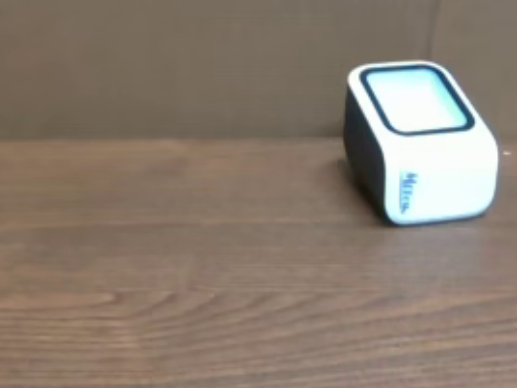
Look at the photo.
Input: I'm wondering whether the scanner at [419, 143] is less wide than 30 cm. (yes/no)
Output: Yes
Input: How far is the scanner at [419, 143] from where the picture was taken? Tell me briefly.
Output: Seen from the camera, the scanner at [419, 143] lies at a depth of 44.9 cm.
